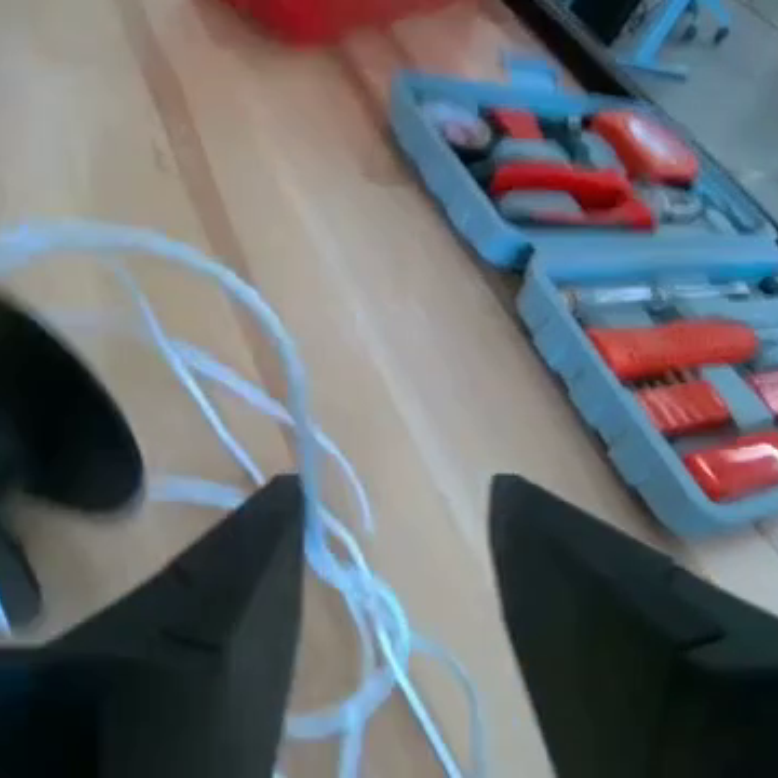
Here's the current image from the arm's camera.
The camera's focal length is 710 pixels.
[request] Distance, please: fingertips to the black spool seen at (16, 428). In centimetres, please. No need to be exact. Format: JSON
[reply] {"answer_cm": 8}
